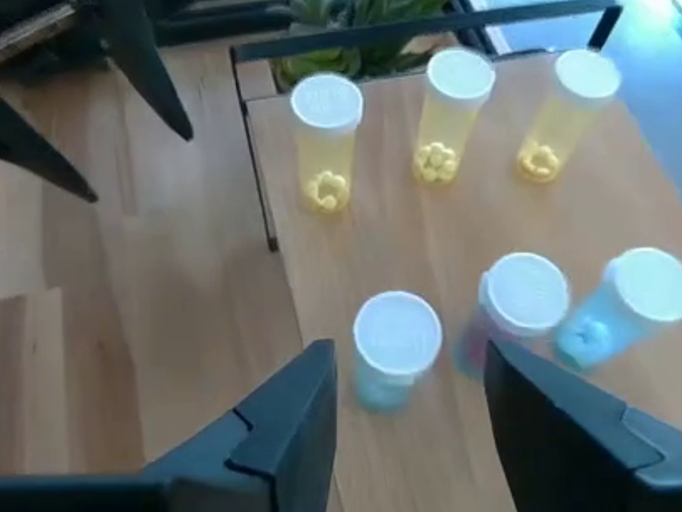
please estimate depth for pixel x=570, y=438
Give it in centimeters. 7
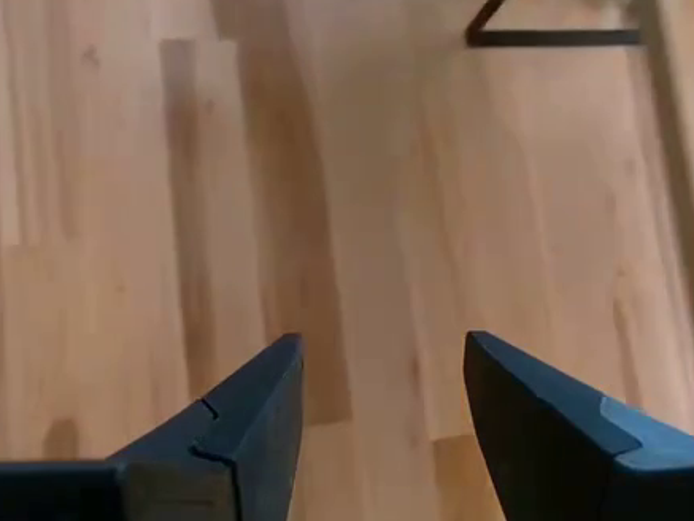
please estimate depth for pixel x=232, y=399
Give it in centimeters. 7
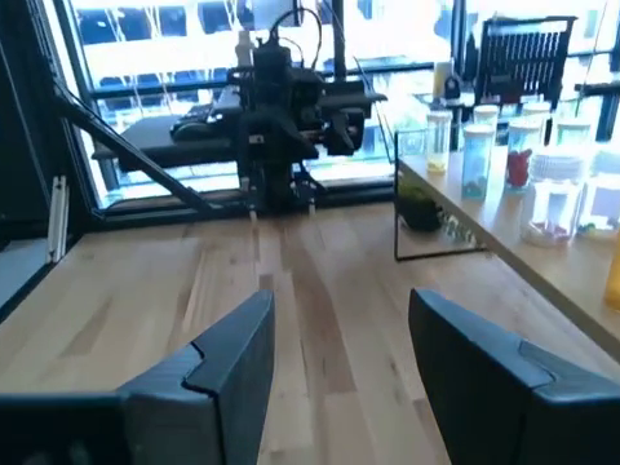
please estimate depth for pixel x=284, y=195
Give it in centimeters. 76
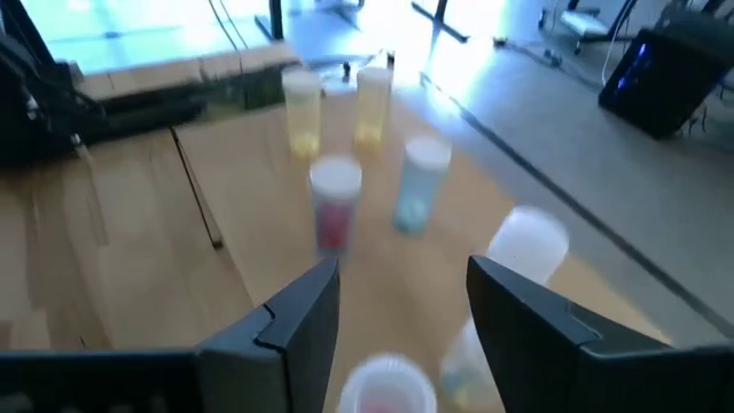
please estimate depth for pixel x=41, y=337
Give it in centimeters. 31
